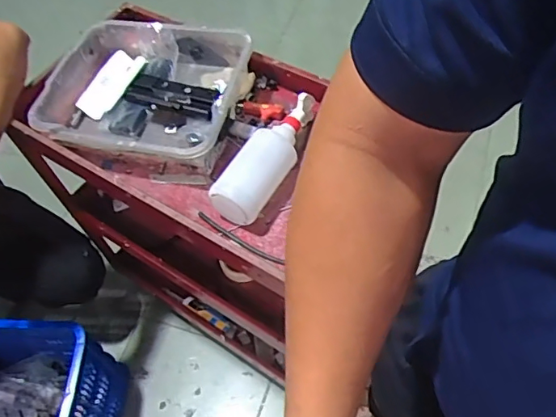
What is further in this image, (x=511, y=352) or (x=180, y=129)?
(x=180, y=129)

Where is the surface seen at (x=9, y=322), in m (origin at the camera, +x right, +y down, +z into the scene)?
(-0.570, 0.243, 1.135)

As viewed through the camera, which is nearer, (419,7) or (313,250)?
(419,7)

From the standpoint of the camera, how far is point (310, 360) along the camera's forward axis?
1.142ft

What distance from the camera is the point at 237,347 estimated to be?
1.295 m

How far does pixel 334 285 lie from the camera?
1.082 feet

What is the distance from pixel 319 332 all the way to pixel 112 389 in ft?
3.516

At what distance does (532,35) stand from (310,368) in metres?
0.233

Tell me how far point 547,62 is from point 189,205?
2.271 feet

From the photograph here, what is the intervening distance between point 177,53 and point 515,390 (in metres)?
0.863

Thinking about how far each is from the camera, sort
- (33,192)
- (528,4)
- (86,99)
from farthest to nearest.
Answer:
(33,192)
(86,99)
(528,4)

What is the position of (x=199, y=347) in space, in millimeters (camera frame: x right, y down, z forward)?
(-204, 361, 1384)

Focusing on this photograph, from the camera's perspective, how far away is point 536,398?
0.851ft

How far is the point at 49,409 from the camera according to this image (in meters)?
1.243

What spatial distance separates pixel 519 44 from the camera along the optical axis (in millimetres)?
225

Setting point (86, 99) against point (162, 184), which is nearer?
point (162, 184)

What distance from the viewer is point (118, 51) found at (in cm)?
100.0

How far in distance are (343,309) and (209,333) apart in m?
1.032

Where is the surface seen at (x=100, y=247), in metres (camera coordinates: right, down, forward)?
(-0.443, 0.098, 1.335)

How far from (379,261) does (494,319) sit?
0.235 ft

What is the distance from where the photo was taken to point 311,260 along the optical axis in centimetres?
32.9

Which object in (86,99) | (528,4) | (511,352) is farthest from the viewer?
(86,99)

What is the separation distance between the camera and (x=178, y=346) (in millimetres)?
1389
